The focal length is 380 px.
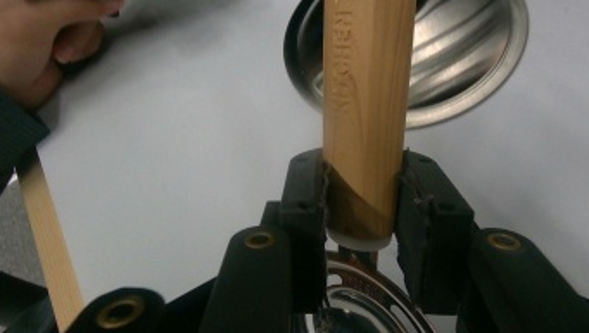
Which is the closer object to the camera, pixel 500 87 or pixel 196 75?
pixel 500 87

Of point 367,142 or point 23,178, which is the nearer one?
point 367,142

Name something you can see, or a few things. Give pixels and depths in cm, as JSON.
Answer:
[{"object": "handle", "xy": [370, 69], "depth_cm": 8.7}]

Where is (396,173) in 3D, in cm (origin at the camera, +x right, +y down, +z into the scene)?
(2.6, 0.2, 9.4)

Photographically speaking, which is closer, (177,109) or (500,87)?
(500,87)

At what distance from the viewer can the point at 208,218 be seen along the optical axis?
0.22 meters

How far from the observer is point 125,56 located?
0.992 feet

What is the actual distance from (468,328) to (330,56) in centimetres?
6.6

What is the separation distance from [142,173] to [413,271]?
20.8 cm

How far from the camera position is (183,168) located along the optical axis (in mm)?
239

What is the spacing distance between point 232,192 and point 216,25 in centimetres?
13.9

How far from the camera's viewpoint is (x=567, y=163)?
0.555 feet

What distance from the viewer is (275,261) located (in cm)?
6.7

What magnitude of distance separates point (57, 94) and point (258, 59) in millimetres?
169

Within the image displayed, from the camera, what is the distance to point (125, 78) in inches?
11.47

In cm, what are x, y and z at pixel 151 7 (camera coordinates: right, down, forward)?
(-11.8, -13.2, 31.8)

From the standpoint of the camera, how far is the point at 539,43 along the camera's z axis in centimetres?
19.8

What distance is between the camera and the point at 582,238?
0.15 m
